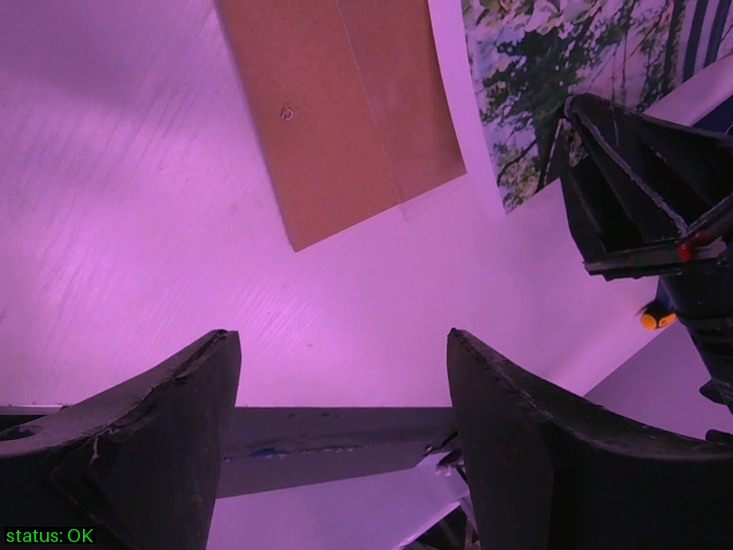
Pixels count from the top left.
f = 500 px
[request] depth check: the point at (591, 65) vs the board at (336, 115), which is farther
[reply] The point at (591, 65).
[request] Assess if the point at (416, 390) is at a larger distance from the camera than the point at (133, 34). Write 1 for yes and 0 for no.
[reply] 1
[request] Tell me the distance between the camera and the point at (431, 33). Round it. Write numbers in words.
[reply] Seven inches.
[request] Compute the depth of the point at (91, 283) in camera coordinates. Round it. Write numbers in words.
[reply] Eight inches.
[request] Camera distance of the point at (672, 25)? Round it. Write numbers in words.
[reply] Ten inches.
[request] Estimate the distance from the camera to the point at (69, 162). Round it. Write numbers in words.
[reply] Six inches.
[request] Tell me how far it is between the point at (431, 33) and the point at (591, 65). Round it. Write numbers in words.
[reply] Four inches.
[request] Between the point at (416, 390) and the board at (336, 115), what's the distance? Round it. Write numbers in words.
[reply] Eleven inches.
